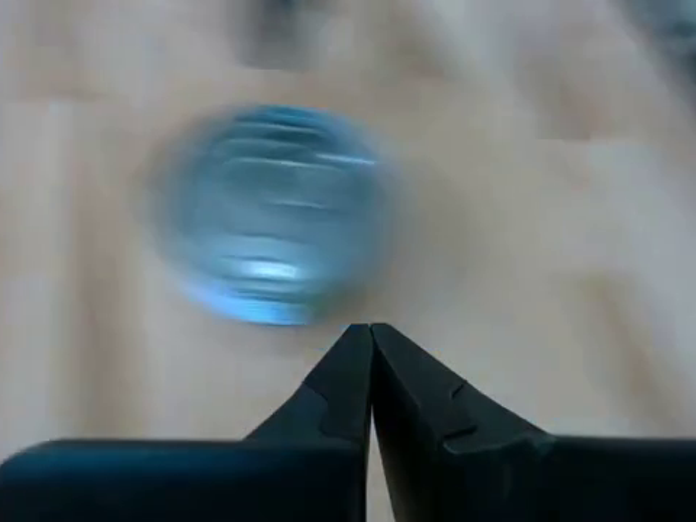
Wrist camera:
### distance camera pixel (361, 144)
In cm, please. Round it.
23

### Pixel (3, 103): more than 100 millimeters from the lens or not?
yes

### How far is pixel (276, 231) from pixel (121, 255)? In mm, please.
65

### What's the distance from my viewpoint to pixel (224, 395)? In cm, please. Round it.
17

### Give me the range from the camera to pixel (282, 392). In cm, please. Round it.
17

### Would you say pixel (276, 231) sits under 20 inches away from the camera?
yes

